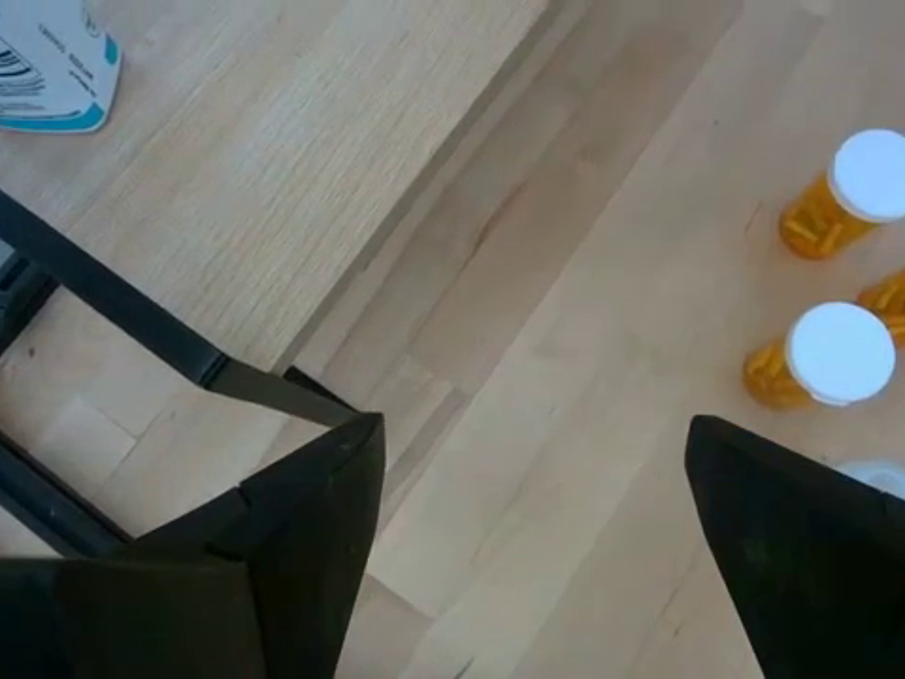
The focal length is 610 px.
In the gripper's forward direction, the gap from the tips to the white-labelled bottle located at (2, 59) measures 9 centimeters.
To aim the arm at the white-labelled bottle located at (2, 59), jog it 14 centimeters to the left and 7 centimeters up.
